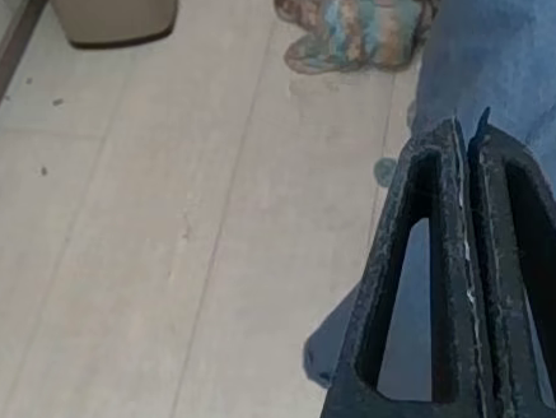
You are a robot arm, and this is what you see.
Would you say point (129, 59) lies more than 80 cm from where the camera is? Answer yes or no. yes
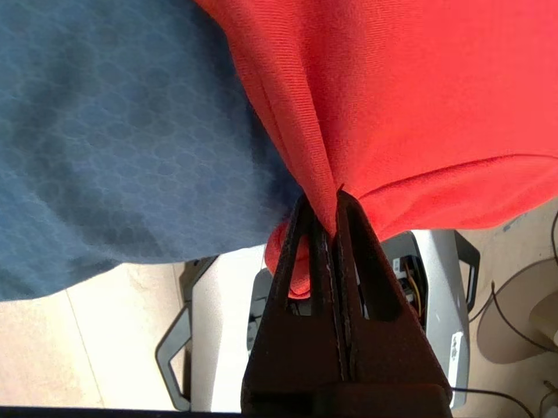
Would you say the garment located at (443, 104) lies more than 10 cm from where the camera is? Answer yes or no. yes
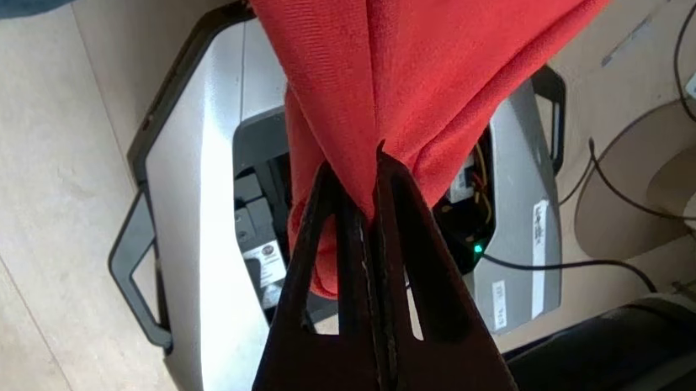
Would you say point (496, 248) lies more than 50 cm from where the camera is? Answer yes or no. yes
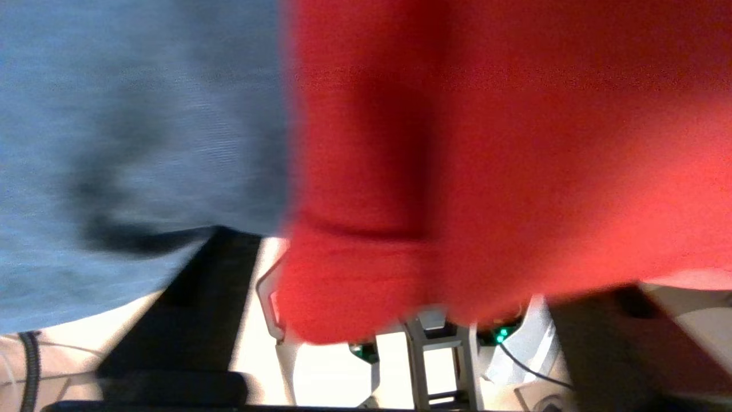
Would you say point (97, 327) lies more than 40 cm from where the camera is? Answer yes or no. yes
